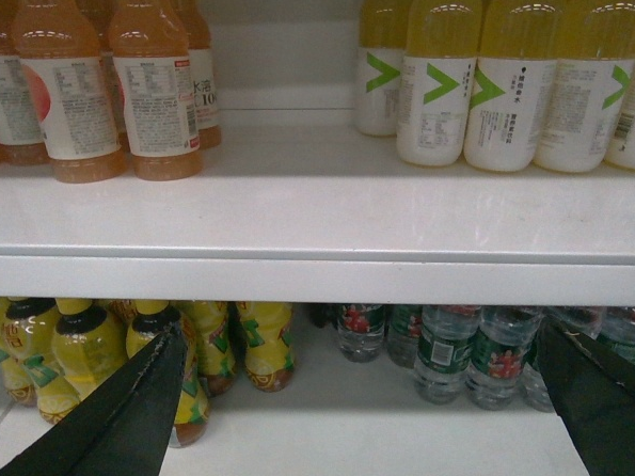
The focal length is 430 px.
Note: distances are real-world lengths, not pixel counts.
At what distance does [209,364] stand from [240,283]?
0.28 metres

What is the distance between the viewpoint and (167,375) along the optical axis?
87 millimetres

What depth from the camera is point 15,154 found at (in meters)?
0.43

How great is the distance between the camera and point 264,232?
30.6 centimetres

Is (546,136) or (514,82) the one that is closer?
(514,82)

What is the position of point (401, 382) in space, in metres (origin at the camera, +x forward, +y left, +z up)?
(0.578, -0.114, -0.197)

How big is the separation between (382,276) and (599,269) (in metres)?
0.14

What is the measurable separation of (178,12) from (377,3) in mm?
208

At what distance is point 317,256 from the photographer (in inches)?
11.15

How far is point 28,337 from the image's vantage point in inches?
17.06

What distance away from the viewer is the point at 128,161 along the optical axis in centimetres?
43.6

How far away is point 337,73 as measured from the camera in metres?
0.55

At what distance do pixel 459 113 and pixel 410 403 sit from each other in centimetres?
36.3

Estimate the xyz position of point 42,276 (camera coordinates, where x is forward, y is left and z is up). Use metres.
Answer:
(0.286, 0.184, -0.026)

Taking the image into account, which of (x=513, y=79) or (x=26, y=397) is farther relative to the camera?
(x=26, y=397)

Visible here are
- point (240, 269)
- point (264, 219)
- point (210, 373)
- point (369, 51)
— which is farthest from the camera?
point (210, 373)

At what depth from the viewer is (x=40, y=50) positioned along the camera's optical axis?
1.122ft

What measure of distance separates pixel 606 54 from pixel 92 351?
535 mm

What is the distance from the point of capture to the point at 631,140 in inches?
15.80

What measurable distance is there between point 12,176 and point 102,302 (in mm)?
150

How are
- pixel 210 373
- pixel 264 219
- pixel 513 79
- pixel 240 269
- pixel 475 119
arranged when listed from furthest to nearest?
pixel 210 373 → pixel 475 119 → pixel 513 79 → pixel 264 219 → pixel 240 269

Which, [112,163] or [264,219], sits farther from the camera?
[112,163]

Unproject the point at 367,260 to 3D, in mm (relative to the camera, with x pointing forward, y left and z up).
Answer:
(283, -33, -15)
